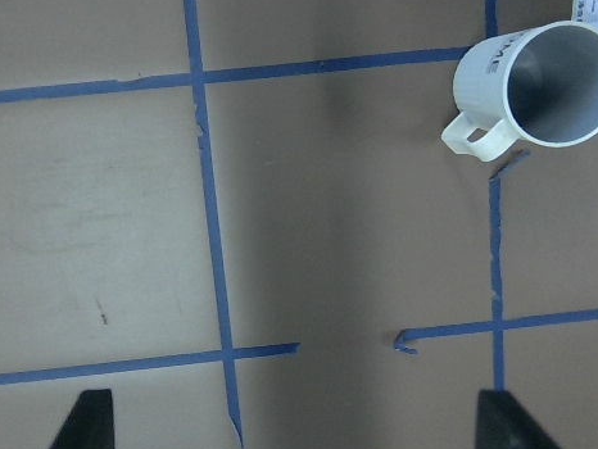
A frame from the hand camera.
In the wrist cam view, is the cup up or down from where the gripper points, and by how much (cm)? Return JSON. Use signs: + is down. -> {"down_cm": -10.7}
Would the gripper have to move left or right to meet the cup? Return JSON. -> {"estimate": "right"}
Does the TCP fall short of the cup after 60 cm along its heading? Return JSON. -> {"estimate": false}
